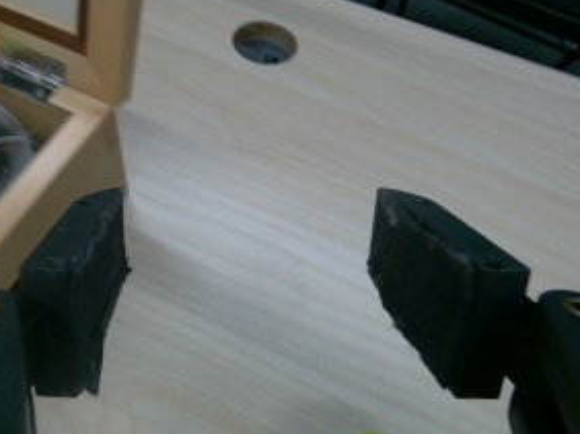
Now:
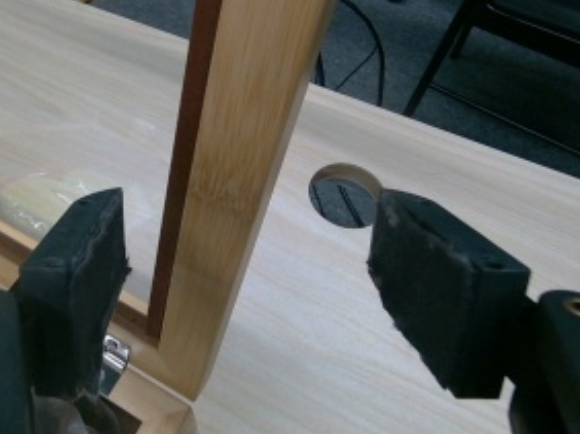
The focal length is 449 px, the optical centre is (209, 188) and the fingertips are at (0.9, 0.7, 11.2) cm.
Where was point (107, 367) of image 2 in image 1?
[47, 86]
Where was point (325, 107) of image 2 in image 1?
out of view
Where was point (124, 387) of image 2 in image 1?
[60, 97]
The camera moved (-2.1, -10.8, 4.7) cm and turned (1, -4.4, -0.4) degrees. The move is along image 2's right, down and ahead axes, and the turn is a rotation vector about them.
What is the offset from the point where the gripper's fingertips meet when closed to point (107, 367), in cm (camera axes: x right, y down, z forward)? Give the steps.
Same point in image 1: (47, 86)
Lens distortion: small
Without the rotation = (47, 86) rotated by (-1, 4.4, 0.4) degrees = (86, 96)
Disparity in y = 96 - 367 = -271 px
Pixels from centre = 96 - 188 = -92 px
Depth = (focal length × move down - pixels from centre × move ahead) / disparity = (449 × (-10.8) - (-92) × 4.7) / (-271) = (-4849.2 - (-432.4)) / (-271) = -4416.8 / (-271) = 16.3 cm
Right of the camera = (x - centre x) × depth / focal length = (107 - 209) × 16.3 / 449 = -3.7 cm
Down from the camera = (y - centre y) × depth / focal length = (367 - 188) × 16.3 / 449 = 6.5 cm
From the fingertips = (right, down, depth) - fingertips = (-3.7, 6.5, 16.3) - (0.9, 0.7, 11.2) = (-4.6, 5.8, 5.1) cm
Would closing now pinch that exact spot? no
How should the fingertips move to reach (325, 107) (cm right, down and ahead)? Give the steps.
Same point in image 1: out of view, so can't triangulate
Depth ≈ 33.1 cm
Right of the camera ≈ 8.7 cm
Down from the camera ≈ -6.0 cm
From the fingertips = (right, down, depth) - fingertips = (8.7, -6.0, 33.1) - (0.9, 0.7, 11.2) = (7.8, -6.7, 21.9) cm
Would closing now pinch that exact spot? no
